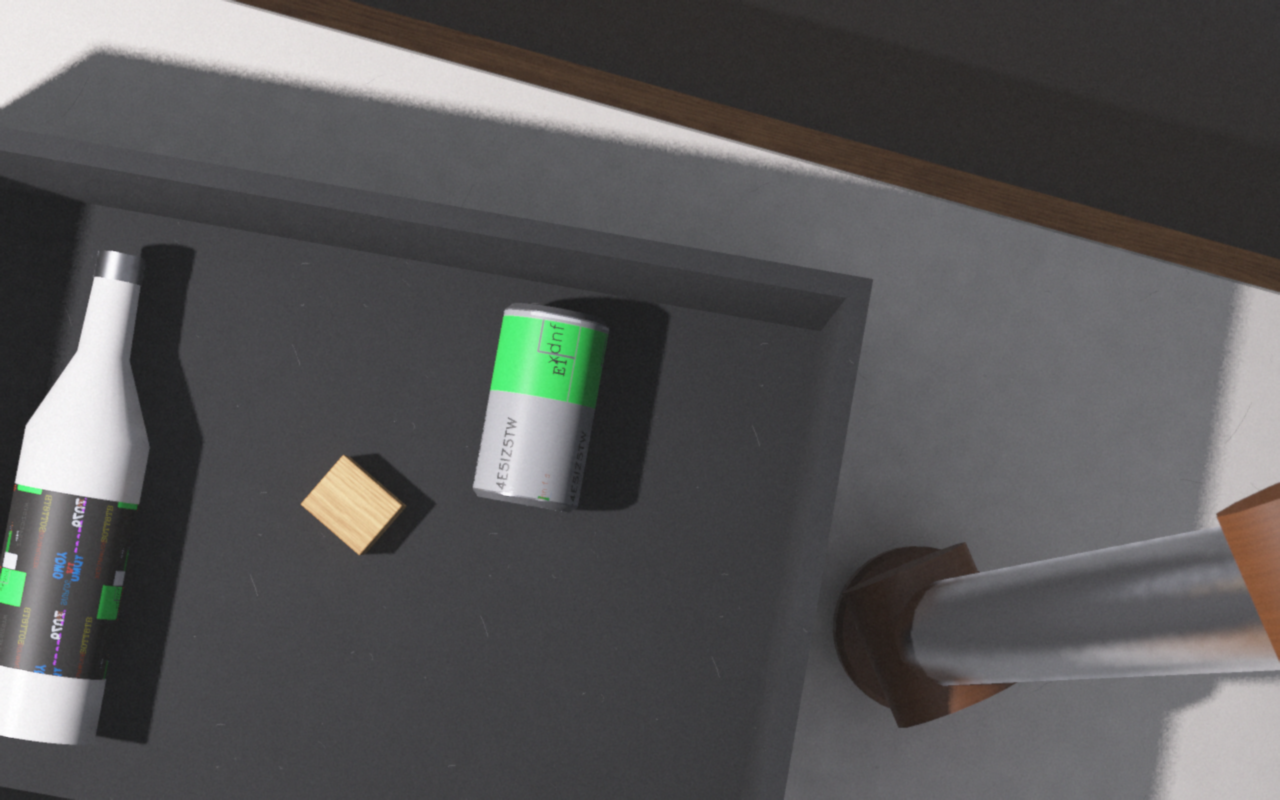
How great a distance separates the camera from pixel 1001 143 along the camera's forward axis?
2.159 m

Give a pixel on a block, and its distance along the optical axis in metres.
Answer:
[353,505], 1.515 metres

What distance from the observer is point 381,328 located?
1.549 meters

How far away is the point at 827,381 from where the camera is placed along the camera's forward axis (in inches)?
53.95

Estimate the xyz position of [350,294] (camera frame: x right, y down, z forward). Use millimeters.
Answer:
(-185, -67, 1551)

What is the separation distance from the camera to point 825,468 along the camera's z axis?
4.346 feet

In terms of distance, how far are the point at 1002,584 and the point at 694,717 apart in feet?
1.160

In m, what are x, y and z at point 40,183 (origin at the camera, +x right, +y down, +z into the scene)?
(-0.366, -0.132, 1.483)

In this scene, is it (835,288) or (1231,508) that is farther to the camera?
(835,288)

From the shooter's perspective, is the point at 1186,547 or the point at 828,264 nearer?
the point at 1186,547

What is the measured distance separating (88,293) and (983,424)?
57.8 centimetres

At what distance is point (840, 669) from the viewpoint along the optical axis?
1.537 m

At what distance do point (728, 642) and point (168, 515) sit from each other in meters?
0.365

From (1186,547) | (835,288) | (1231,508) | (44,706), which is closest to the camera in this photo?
(1231,508)

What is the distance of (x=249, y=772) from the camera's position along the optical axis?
1534 millimetres

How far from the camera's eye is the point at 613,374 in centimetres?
154.6

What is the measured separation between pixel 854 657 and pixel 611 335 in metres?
0.255

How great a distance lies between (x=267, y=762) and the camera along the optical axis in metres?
1.534
